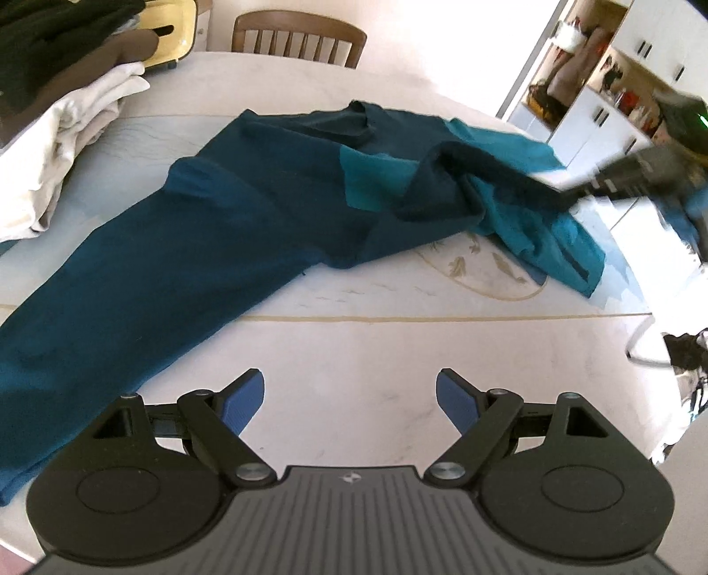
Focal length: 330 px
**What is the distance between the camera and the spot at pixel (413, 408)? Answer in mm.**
209

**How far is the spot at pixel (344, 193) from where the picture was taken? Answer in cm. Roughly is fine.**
30

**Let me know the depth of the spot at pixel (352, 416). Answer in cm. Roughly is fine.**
19

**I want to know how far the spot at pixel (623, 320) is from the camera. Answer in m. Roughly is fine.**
0.36

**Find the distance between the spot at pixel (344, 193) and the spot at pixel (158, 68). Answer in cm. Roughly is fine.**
44

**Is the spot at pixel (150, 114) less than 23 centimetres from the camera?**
No.

